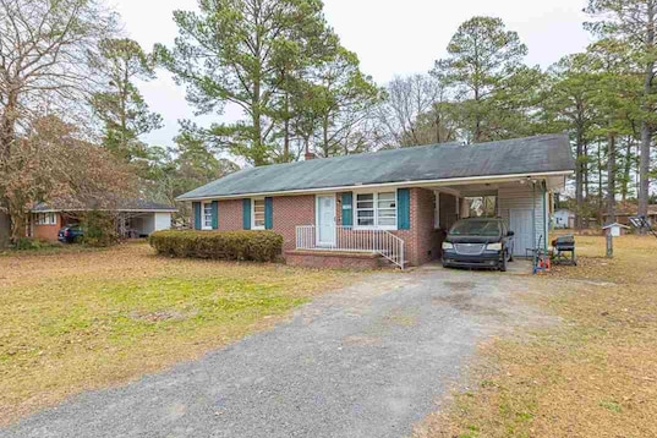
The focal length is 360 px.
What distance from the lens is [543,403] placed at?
3.03 m

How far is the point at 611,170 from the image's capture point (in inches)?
1285

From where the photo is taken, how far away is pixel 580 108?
3221cm

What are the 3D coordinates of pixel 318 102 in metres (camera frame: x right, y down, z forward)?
(-0.64, -7.09, 22.17)

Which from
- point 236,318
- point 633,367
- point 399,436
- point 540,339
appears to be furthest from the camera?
point 236,318

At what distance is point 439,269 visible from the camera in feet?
34.7

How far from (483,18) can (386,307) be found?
2690cm

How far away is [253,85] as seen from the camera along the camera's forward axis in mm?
21965

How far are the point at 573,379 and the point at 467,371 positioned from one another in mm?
919

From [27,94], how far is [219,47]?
9.76 metres

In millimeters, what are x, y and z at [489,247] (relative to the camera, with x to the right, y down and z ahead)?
(4341, 784, 10003)

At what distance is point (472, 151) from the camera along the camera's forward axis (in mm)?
12929

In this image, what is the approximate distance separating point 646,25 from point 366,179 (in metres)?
7.33

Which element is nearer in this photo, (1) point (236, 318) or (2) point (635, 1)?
(1) point (236, 318)

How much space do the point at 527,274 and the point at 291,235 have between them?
7.92 metres

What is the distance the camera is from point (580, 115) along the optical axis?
32.7 metres

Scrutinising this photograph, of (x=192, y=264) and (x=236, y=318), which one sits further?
(x=192, y=264)

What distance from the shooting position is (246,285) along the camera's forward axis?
8499mm

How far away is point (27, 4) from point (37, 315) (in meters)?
15.0

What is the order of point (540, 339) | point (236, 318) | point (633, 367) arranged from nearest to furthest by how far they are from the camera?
1. point (633, 367)
2. point (540, 339)
3. point (236, 318)

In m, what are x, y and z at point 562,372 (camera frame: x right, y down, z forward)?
(2.29, 1.51, 3.65)

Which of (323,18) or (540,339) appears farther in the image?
(323,18)

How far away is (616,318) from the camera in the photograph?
18.5 ft
